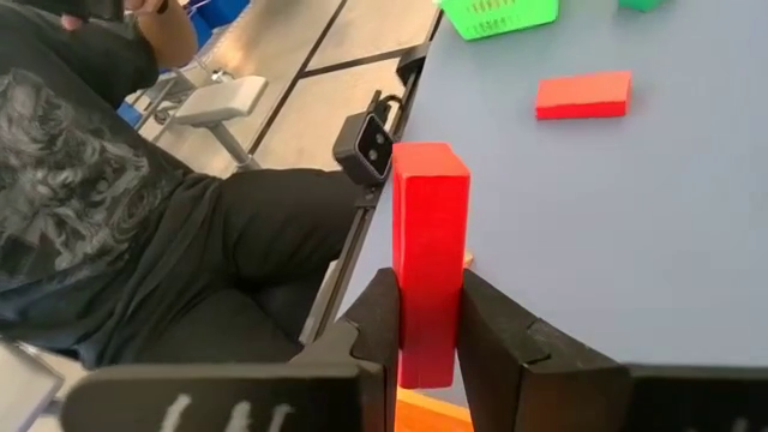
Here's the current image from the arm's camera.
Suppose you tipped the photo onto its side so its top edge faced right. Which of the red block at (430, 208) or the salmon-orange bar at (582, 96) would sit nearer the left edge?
the red block
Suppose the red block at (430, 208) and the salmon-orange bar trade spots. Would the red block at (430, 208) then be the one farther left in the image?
no
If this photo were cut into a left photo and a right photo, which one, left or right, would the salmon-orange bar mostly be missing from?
left
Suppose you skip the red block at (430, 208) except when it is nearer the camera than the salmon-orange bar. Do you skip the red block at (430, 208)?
no
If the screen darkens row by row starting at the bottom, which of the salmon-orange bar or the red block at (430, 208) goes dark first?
the red block
